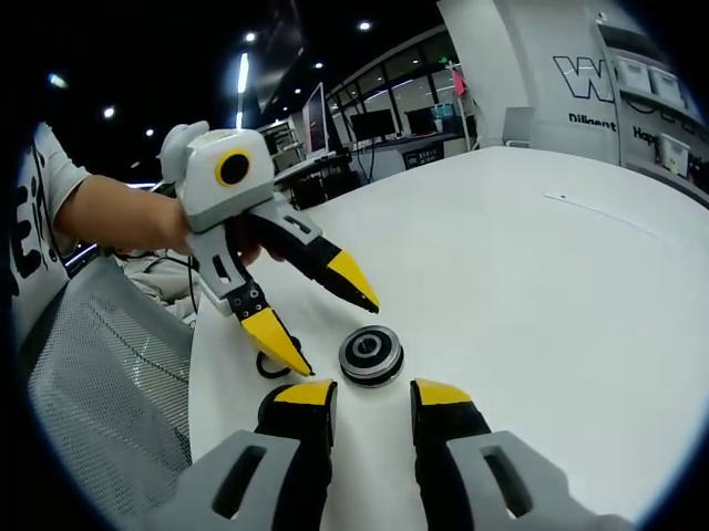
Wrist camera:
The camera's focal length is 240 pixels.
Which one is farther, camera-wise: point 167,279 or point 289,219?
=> point 167,279
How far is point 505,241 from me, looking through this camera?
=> 9.3 inches
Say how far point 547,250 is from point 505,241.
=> 2.1 inches
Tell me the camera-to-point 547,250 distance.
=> 7.8 inches
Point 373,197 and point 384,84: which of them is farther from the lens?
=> point 384,84
